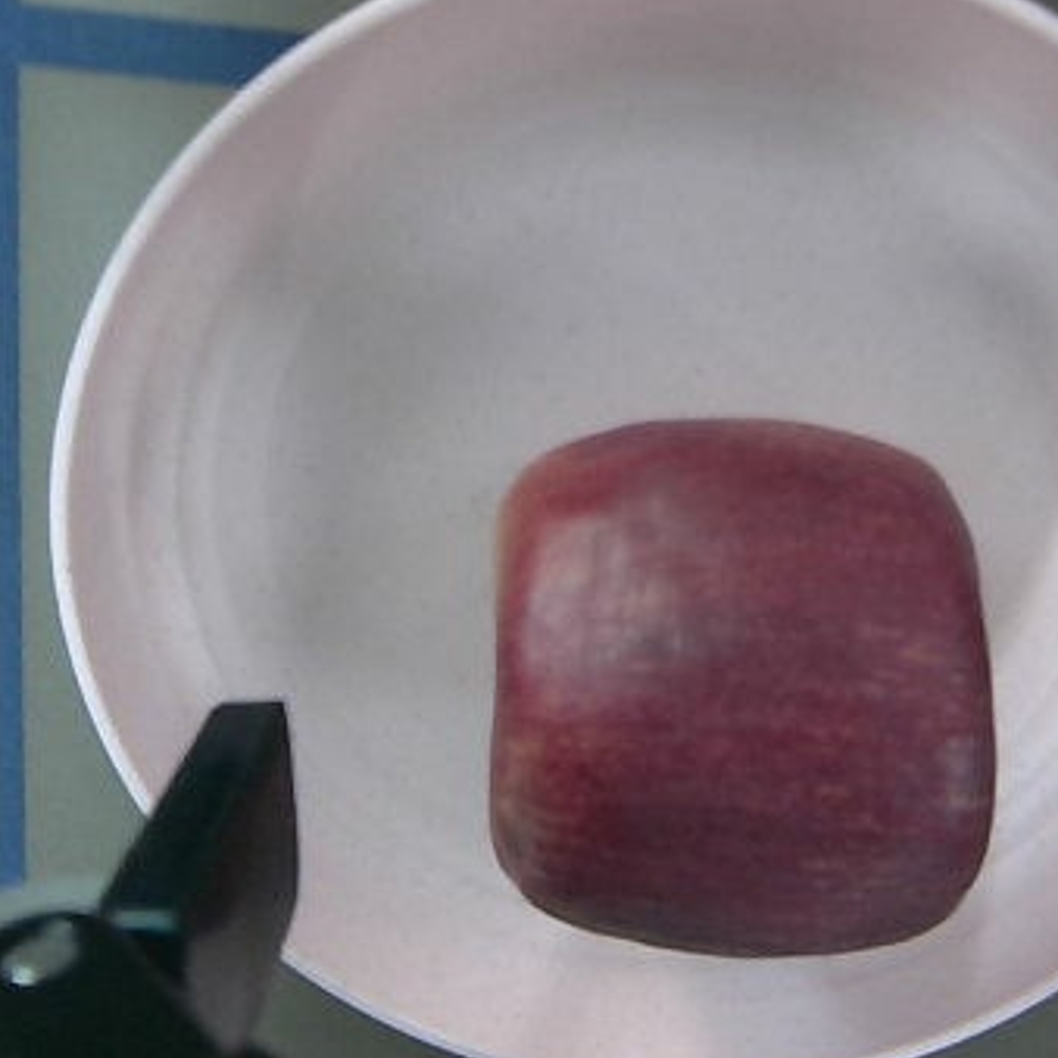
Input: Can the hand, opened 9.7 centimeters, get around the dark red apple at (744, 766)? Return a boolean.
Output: true
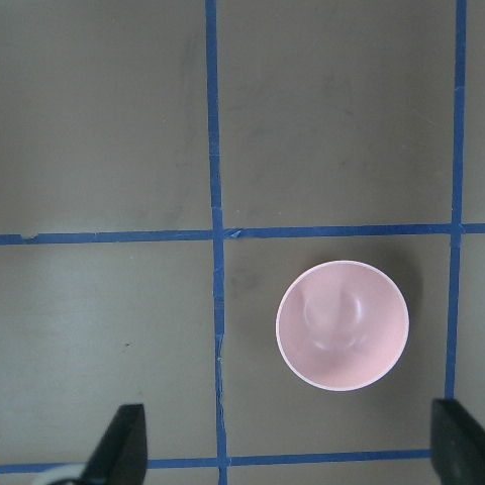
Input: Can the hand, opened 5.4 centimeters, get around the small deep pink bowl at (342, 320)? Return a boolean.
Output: false
